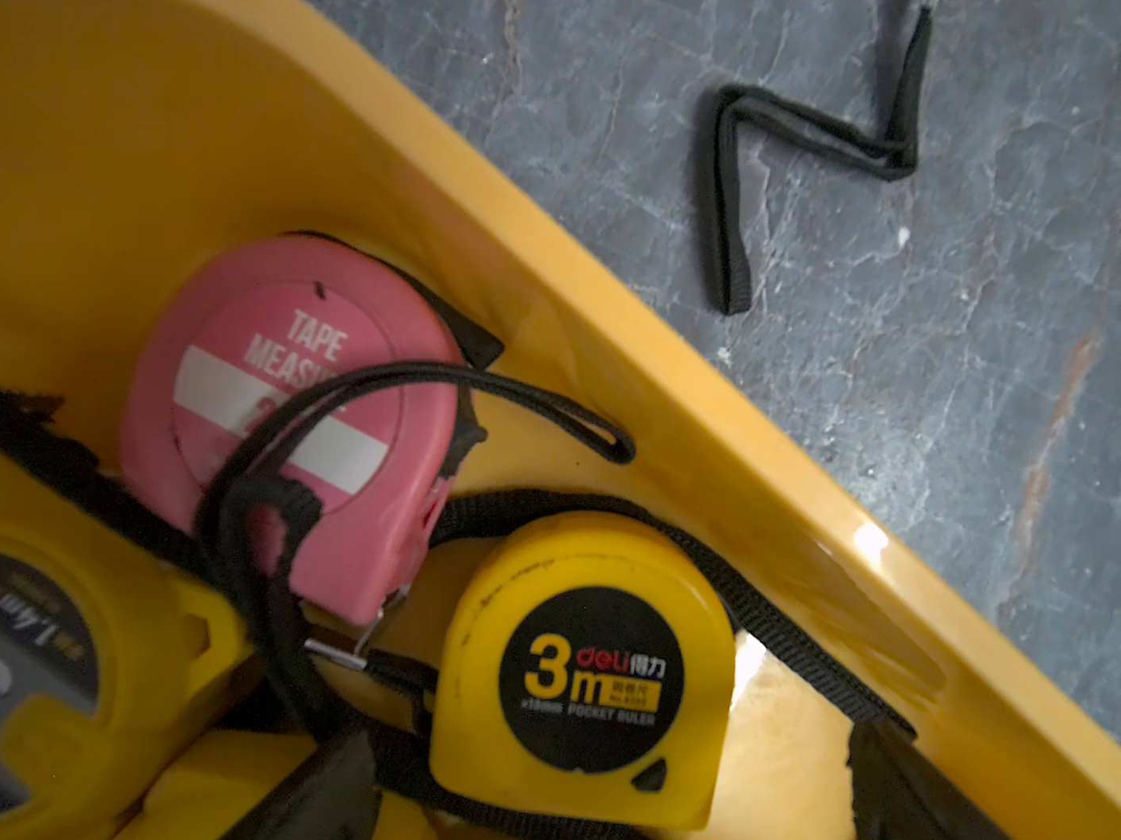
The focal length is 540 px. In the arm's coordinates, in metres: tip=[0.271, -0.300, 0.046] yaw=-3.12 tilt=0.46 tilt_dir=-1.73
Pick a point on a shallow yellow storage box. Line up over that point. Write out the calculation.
Shallow yellow storage box: pixel (68, 141)
Where the gripper would land: (604, 745)
Error right in the image ≈ -0.074 m
Error up in the image ≈ 0.091 m
Image right, in the arm's axes = (cos(yaw), sin(yaw)) = (cos(-3.12), sin(-3.12)) = (-1.000, -0.022)
Image up, in the arm's axes = (-sin(yaw), cos(yaw)) = (0.022, -1.000)
Move = error right · image right + error up · image up = -0.074 · (-1.000, -0.022) + 0.091 · (0.022, -1.000) = (0.076, -0.089) m
Goal = tip + move = (0.271, -0.300) + (0.076, -0.089) = (0.347, -0.389) m
Distance to move = √(0.076² + (-0.089)²) = 0.117 m
Already lined up (within 0.02 m)? 0.117 ≥ 0.02, so no
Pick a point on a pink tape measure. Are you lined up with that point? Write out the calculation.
Pink tape measure: pixel (292, 314)
Where the gripper would land: (604, 745)
Error right in the image ≈ -0.055 m
Error up in the image ≈ 0.074 m
Image right, in the arm's axes = (cos(yaw), sin(yaw)) = (cos(-3.12), sin(-3.12)) = (-1.000, -0.022)
Image up, in the arm's axes = (-sin(yaw), cos(yaw)) = (0.022, -1.000)
Move = error right · image right + error up · image up = -0.055 · (-1.000, -0.022) + 0.074 · (0.022, -1.000) = (0.057, -0.073) m
Goal = tip + move = (0.271, -0.300) + (0.057, -0.073) = (0.328, -0.373) m
Distance to move = √(0.057² + (-0.073)²) = 0.093 m
Lined up (within 0.02 m)? 0.093 ≥ 0.02, so no
